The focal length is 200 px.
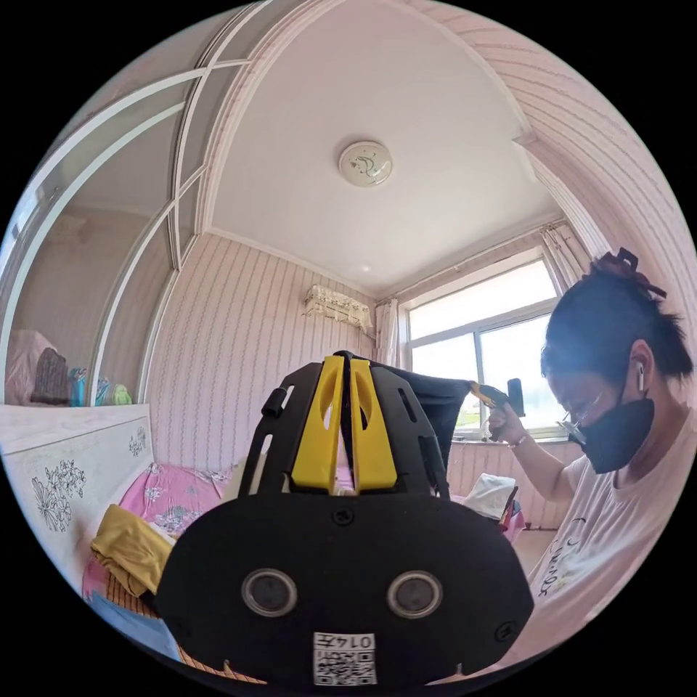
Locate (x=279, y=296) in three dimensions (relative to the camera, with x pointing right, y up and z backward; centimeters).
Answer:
(-91.5, 76.2, -244.1)

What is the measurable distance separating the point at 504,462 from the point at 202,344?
339.4 cm

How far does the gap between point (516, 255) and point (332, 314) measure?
8.185 feet

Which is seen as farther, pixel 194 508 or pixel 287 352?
pixel 287 352

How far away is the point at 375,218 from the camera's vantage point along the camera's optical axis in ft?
6.437

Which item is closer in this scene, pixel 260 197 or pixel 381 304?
pixel 260 197

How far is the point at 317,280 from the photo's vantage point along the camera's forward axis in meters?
2.838

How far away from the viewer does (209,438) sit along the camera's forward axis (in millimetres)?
1629

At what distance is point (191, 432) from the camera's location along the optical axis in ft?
5.031

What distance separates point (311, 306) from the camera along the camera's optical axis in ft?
8.472

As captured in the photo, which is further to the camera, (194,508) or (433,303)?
(433,303)

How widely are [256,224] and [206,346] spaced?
153.1cm

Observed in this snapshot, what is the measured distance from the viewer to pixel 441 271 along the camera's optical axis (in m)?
2.637

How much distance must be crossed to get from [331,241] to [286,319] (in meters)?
1.141

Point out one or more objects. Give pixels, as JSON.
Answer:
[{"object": "person", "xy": [617, 465]}, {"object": "window", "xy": [483, 341]}, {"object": "bed", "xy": [163, 501]}, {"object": "ceiling lamp", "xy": [365, 162]}]

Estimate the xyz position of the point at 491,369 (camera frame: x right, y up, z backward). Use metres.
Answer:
(1.679, -0.158, -2.120)

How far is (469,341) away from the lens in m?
2.443

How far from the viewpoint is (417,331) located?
124.60 inches
